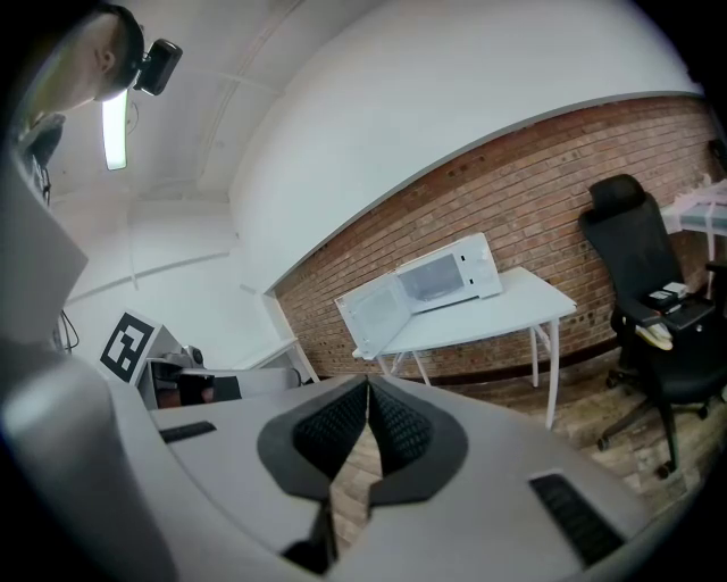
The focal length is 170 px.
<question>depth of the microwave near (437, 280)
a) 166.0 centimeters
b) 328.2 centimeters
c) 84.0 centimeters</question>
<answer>c</answer>
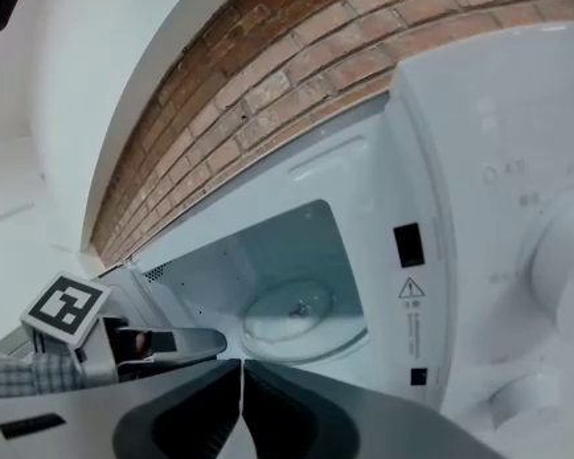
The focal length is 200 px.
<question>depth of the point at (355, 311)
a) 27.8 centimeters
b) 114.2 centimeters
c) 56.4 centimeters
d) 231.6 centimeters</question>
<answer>a</answer>
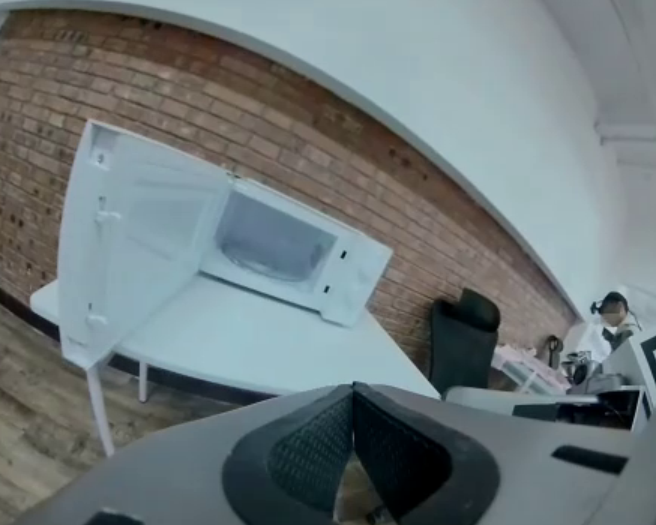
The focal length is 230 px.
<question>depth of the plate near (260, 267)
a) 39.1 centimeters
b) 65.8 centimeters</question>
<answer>b</answer>
